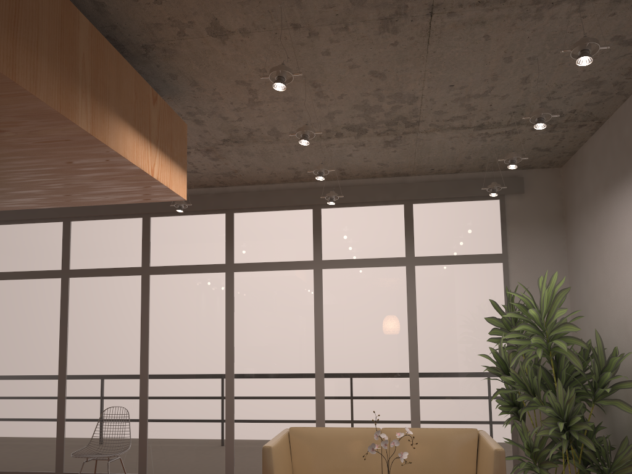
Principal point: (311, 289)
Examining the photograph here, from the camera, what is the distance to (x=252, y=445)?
6.01 metres

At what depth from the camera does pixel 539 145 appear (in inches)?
203

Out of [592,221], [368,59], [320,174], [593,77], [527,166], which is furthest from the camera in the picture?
[527,166]

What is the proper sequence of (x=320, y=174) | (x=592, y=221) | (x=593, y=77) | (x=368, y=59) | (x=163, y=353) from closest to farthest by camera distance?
(x=368, y=59), (x=593, y=77), (x=320, y=174), (x=592, y=221), (x=163, y=353)

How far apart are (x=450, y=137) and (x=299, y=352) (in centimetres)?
274

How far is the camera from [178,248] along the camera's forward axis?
6.36m

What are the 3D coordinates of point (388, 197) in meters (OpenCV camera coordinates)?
(0.84, -1.02, 6.01)

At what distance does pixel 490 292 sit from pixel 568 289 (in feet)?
5.42

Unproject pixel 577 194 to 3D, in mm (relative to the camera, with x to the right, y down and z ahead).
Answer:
(2609, -940, 5343)

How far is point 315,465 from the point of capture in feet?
15.2

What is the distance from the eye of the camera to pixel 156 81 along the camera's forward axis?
3.79 m

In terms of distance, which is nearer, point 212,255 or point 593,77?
point 593,77

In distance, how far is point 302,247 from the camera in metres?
6.14

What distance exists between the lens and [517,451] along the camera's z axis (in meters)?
5.60

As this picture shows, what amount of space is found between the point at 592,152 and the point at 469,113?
1380 millimetres

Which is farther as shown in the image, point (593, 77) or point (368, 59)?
point (593, 77)

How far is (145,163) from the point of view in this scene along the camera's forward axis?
333cm

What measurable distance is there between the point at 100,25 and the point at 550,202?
4.64 metres

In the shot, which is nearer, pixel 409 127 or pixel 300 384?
pixel 409 127

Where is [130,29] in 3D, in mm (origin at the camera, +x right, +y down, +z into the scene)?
(-1057, -1516, 3176)

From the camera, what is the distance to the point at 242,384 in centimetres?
609

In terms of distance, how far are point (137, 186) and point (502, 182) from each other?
3.93 meters

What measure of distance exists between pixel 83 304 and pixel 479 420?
4687 millimetres
